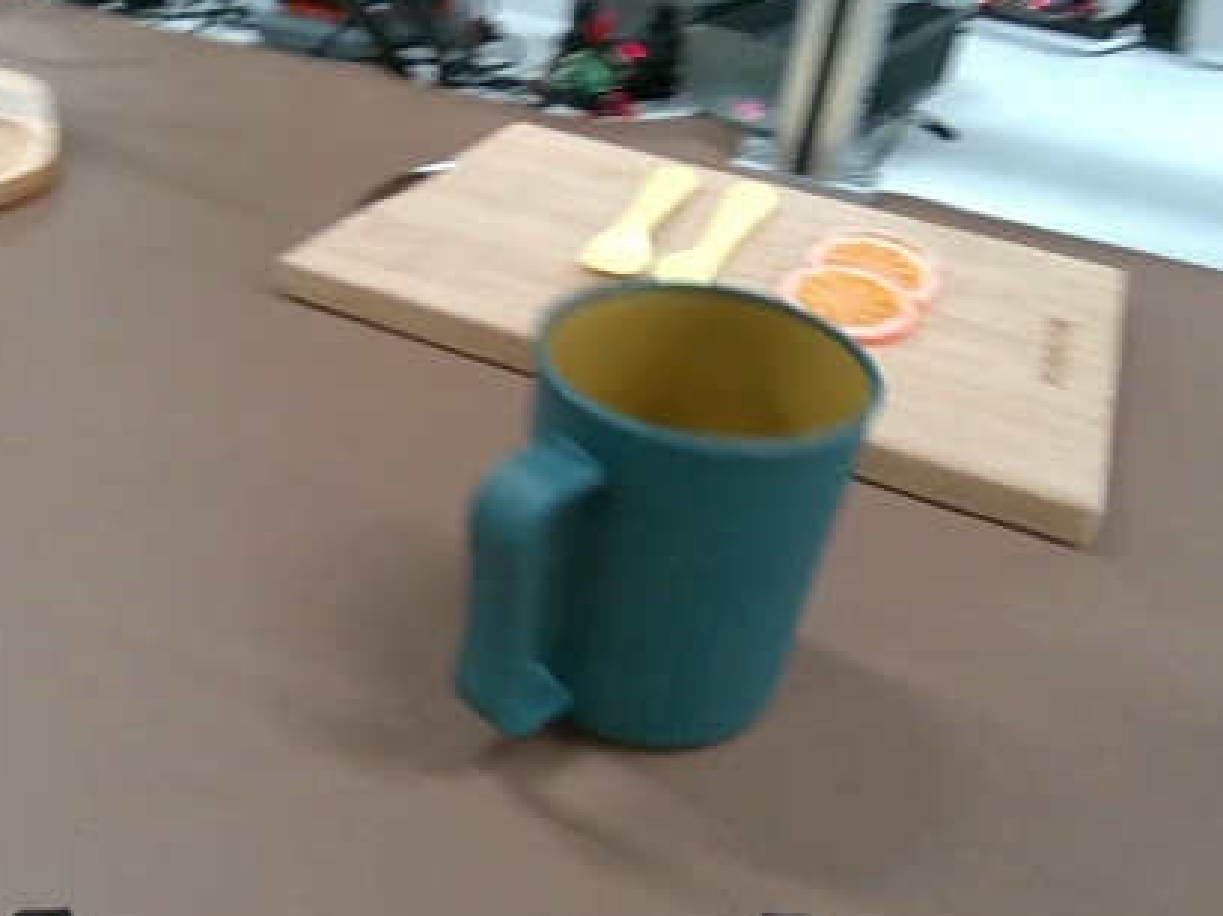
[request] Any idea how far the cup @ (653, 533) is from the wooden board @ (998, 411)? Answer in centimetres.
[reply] 23.9 centimetres
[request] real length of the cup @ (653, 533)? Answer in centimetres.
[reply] 11.9 centimetres
